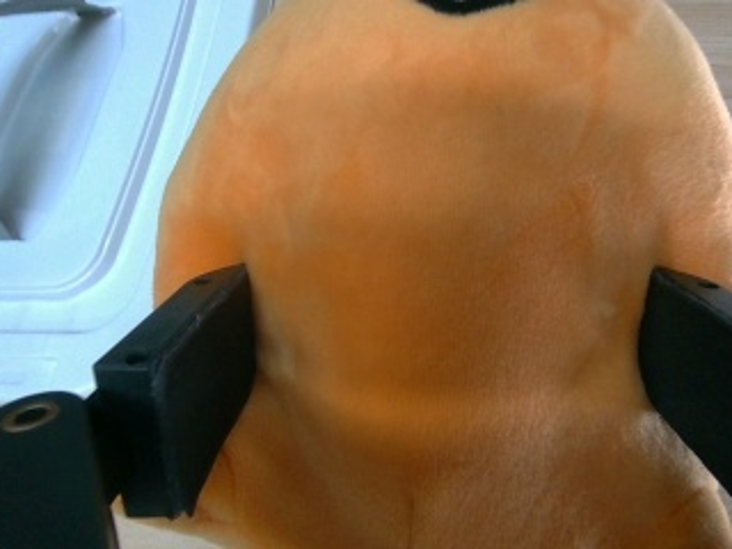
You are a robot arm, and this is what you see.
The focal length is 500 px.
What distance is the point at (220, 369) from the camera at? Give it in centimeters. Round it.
9 cm
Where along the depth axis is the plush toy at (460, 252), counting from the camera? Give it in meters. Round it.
0.09 m
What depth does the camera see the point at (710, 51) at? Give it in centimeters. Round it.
18 cm
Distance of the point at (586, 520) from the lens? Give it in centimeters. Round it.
9 cm
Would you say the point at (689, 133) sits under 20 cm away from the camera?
yes
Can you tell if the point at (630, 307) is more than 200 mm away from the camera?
no
